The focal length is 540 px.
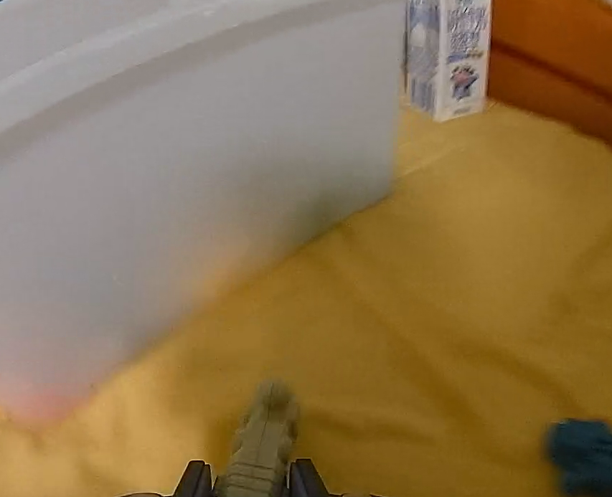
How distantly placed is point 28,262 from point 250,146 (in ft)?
0.321

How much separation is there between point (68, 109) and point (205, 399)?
11.8cm

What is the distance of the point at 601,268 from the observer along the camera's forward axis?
0.242 m

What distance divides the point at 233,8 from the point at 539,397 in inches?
7.04

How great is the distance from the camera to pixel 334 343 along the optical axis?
216 millimetres

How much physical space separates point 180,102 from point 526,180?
0.689ft

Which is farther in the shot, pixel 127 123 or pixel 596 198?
pixel 596 198

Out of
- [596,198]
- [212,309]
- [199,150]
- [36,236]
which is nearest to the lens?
[36,236]

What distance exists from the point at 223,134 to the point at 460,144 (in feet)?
0.610

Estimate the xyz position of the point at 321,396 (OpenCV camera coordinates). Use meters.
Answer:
(0.006, 0.055, 0.197)

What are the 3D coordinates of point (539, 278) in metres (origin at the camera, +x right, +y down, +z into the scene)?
(0.112, 0.010, 0.240)

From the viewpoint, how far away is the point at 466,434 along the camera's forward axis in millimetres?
183

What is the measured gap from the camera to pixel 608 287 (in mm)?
232

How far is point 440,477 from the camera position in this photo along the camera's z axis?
171 millimetres

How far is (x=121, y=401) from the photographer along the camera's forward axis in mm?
200

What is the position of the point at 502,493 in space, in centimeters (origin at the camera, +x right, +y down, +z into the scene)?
(7.1, 8.1, 16.3)

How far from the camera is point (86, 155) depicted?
0.164 meters

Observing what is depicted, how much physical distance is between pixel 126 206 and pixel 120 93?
0.044 meters

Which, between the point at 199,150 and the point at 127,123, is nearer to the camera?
the point at 127,123

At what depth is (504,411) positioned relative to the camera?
0.189 meters

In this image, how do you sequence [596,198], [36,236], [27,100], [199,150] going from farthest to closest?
1. [596,198]
2. [199,150]
3. [36,236]
4. [27,100]

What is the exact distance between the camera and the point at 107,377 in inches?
8.36

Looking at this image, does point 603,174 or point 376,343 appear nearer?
point 376,343
